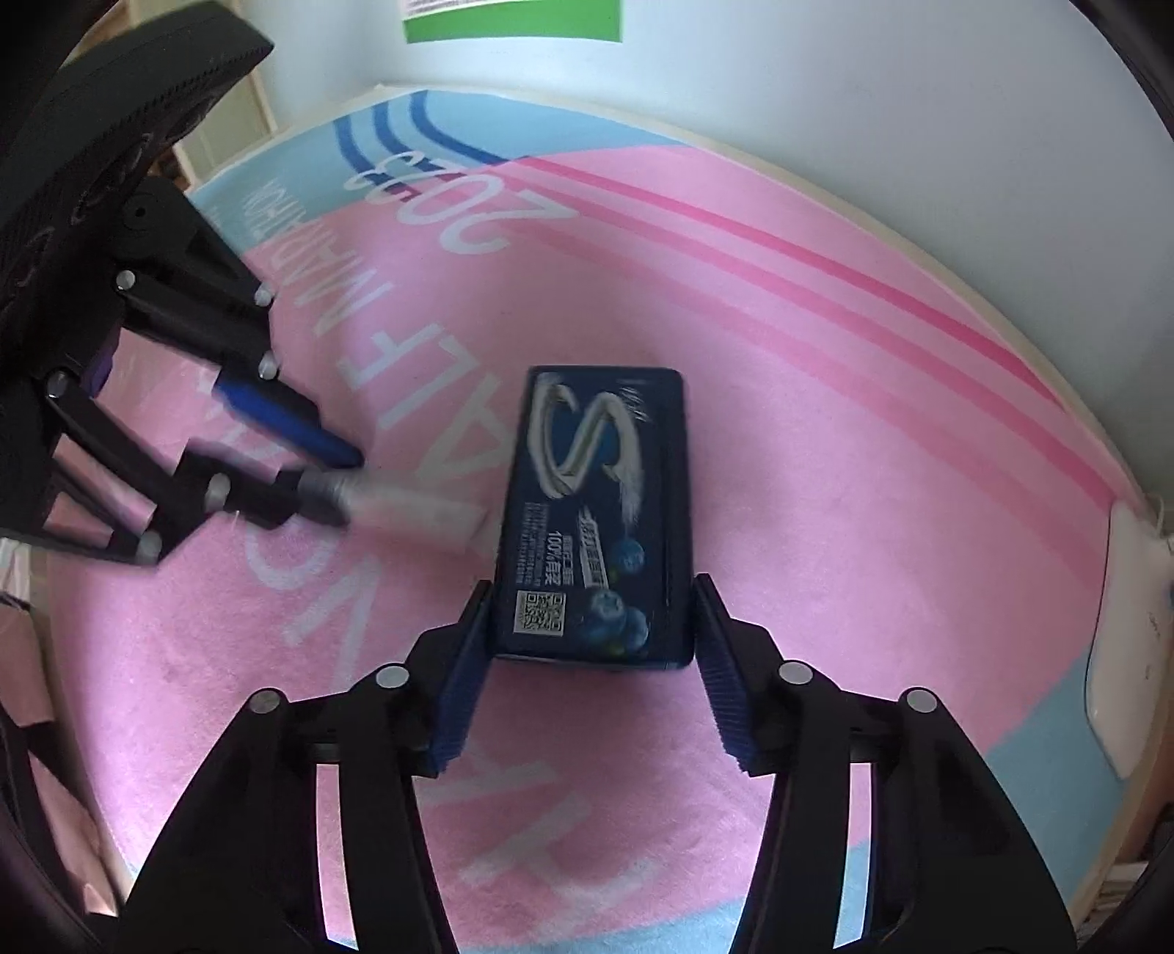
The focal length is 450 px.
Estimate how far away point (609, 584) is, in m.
0.103
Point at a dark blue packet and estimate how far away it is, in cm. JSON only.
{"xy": [596, 534], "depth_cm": 11.0}
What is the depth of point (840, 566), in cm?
12.4
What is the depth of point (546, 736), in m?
0.105
